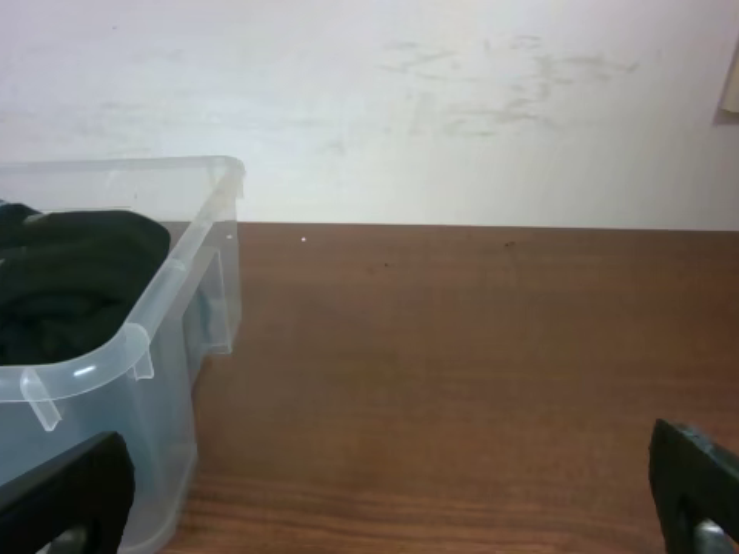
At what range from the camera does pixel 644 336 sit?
0.421m

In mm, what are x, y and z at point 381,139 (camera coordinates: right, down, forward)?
(14, -161, 584)

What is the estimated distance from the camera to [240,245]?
58.4 centimetres

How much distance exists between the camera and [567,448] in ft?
1.041

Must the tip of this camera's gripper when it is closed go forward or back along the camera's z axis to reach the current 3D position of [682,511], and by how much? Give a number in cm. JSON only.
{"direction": "back", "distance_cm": 2.2}

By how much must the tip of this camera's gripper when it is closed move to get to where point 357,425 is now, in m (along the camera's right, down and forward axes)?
(-0.007, 0.065, 0.241)

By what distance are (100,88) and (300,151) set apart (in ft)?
0.795

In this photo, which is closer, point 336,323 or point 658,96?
point 336,323

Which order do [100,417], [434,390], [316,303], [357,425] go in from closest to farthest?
[100,417] < [357,425] < [434,390] < [316,303]

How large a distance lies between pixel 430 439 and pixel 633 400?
0.153m

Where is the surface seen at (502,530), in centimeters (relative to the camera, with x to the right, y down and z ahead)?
(7.2, 13.7, 26.9)

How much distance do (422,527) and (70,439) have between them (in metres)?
0.180

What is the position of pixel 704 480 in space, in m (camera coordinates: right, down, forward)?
(0.046, 0.028, 0.068)

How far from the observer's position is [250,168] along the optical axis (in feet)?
2.007

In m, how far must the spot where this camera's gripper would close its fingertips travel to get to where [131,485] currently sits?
0.044

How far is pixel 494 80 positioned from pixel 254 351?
384mm

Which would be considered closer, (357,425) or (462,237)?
(357,425)

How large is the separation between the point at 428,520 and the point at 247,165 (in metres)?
0.468

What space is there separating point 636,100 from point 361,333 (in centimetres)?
40.2

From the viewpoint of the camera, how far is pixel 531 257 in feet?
1.802

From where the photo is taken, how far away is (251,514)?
0.913ft

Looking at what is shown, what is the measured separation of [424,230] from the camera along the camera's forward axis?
61.9 centimetres

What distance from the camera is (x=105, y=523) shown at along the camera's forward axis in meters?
0.086

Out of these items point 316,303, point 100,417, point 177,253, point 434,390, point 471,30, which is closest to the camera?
point 100,417

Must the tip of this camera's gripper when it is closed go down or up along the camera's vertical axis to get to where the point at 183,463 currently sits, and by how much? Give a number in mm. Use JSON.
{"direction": "down", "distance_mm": 74}

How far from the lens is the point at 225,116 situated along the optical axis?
0.582 meters

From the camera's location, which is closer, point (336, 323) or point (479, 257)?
point (336, 323)
